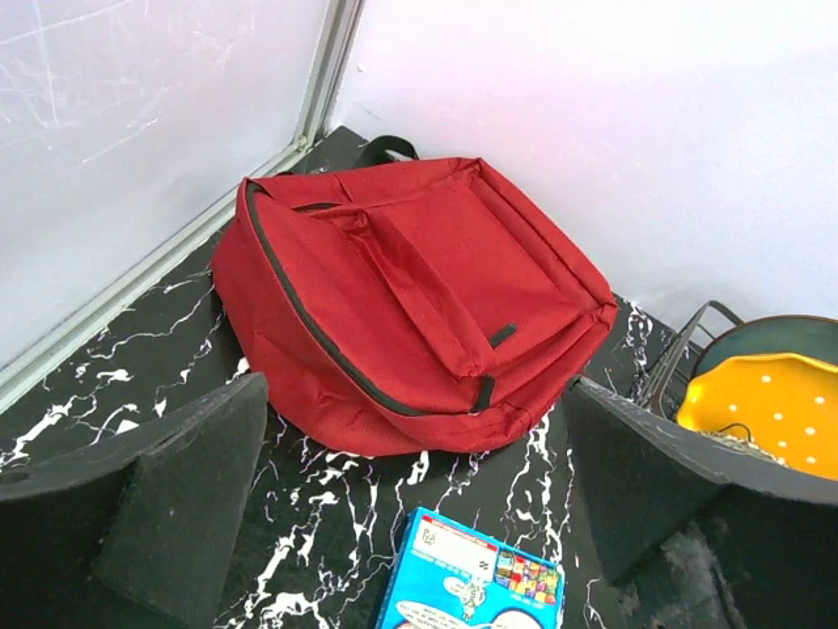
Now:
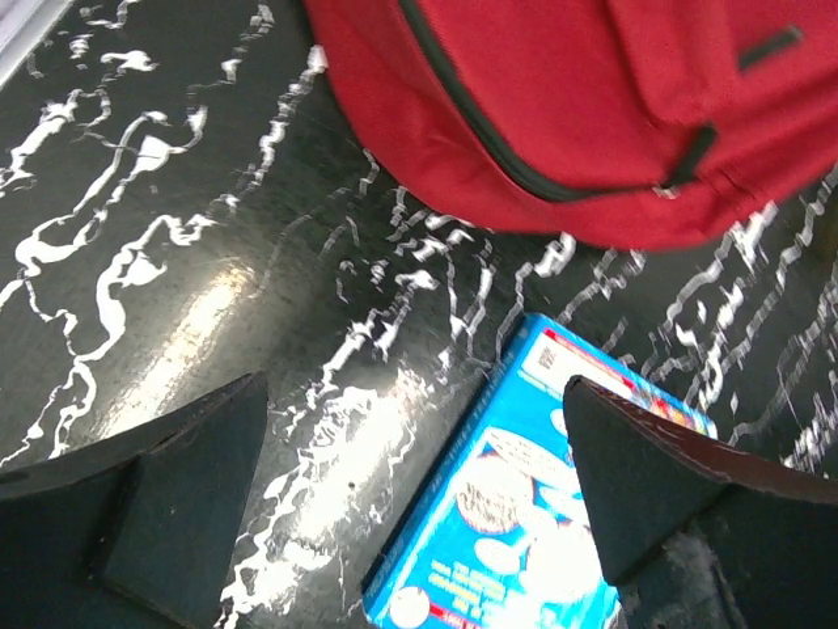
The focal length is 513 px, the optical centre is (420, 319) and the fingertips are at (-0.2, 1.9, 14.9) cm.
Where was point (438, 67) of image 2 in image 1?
[324, 344]
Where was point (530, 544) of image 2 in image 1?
out of view
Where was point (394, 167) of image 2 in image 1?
[299, 421]
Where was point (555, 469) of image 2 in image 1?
[458, 628]
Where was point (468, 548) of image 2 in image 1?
out of view
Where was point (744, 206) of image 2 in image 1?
[525, 418]
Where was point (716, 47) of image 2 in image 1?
[476, 337]
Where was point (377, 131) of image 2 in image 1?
[286, 399]
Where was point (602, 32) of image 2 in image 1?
[415, 337]
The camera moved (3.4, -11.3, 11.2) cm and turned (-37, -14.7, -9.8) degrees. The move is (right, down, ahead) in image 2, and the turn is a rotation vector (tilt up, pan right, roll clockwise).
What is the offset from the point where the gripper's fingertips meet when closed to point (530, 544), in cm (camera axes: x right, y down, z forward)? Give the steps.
Match in image 1: out of view, so can't triangulate
Depth by eye ≈ 29.3 cm
Right of the camera ≈ 6.4 cm
Down from the camera ≈ 13.0 cm
From the fingertips = (right, down, depth) - fingertips = (6.4, 13.0, 29.3) - (-0.2, 1.9, 14.9) = (6.6, 11.1, 14.4) cm
Would the fingertips close on that exact spot? no
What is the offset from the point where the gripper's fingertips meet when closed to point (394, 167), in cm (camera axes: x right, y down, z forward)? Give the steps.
Match in image 1: (299, 421)
Lens distortion: small
With the camera's turn undone = (299, 421) rotated by (37, 14.7, 9.8) degrees = (446, 61)
Shift in y = 61 - 167 = -106 px
Pixels from centre = 61 - 319 = -258 px
Depth = (focal length × move down - pixels from centre × move ahead) / shift = (513 × (-11.3) - (-258) × 11.2) / (-106) = (-5796.9 - (-2889.6)) / (-106) = -2907.3 / (-106) = 27.4 cm
Right of the camera = (x - centre x) × depth / focal length = (394 - 420) × 27.4 / 513 = -1.4 cm
Down from the camera = (y - centre y) × depth / focal length = (167 - 319) × 27.4 / 513 = -8.1 cm
From the fingertips = (right, down, depth) - fingertips = (-1.4, -8.1, 27.4) - (-0.2, 1.9, 14.9) = (-1.2, -10.0, 12.5) cm
Would the fingertips close on that exact spot? no
